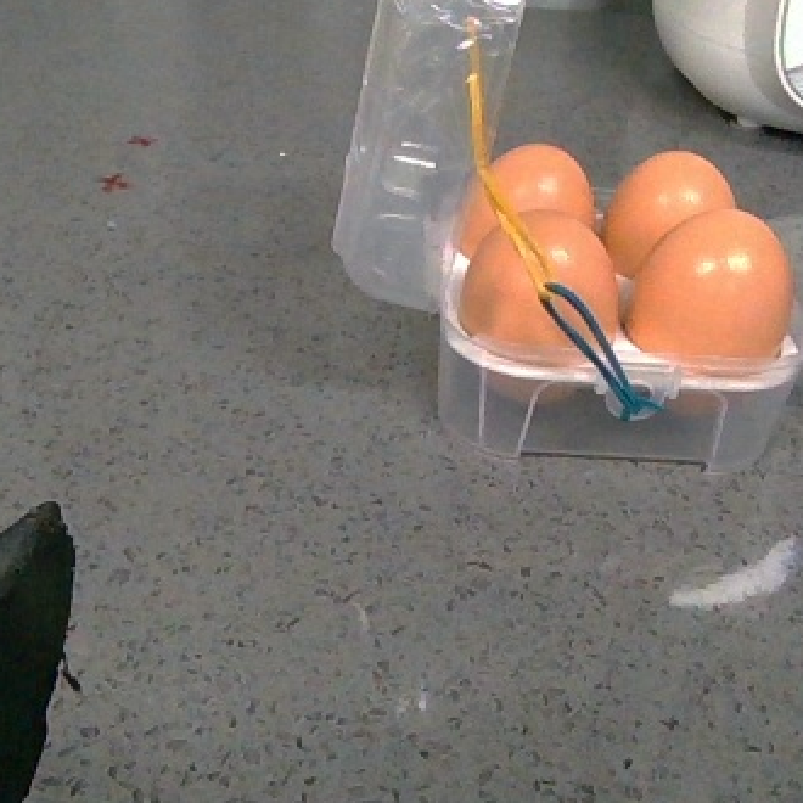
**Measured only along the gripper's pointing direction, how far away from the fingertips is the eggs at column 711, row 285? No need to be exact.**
14 cm

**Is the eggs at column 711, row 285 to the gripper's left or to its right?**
right

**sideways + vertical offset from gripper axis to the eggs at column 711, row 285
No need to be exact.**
right 7 cm / down 4 cm

